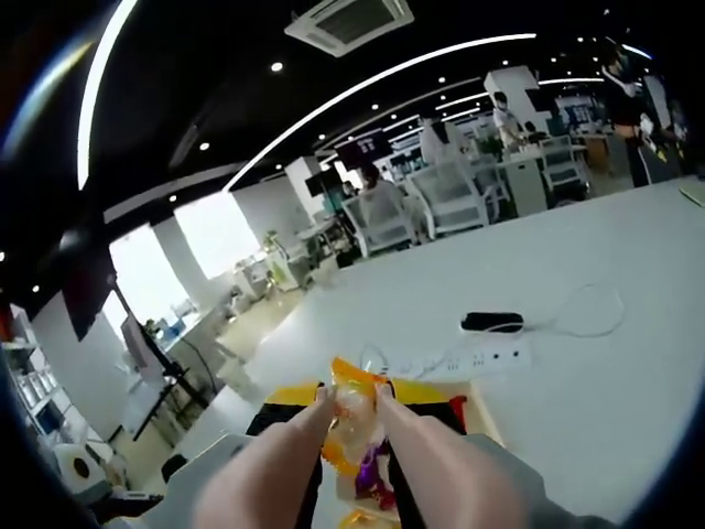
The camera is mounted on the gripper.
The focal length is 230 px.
| camera range to the orange-wrapped snack at (350, 412) | 10.5 centimeters |
| the spot at (461, 88) distance from lens | 393.7 centimeters |
| the container at (477, 412) depth value | 22.3 centimeters |
| range the container at (477, 412) to the orange-wrapped snack at (350, 412) | 21.8 centimeters |
| the spot at (396, 421) depth estimate | 7.2 centimeters |
